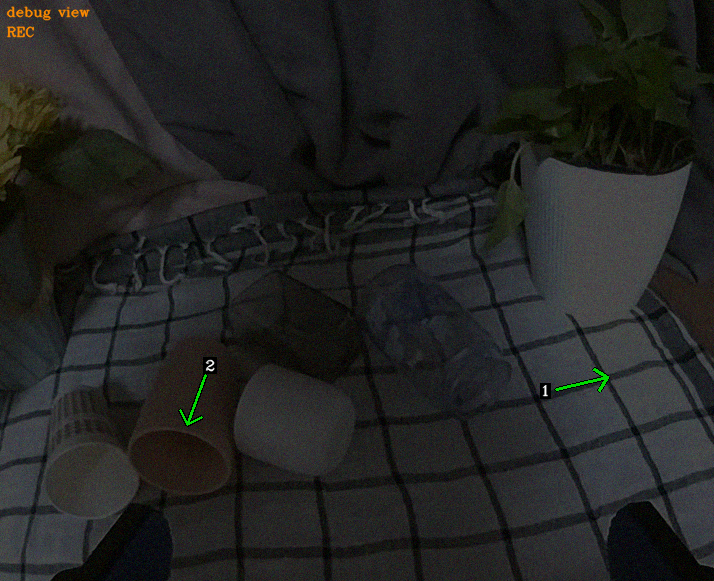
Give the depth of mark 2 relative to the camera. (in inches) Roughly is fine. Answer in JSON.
{"result_in": 14}
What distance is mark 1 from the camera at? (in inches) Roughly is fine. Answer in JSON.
{"result_in": 16}
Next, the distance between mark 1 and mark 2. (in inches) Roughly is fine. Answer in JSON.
{"result_in": 12}
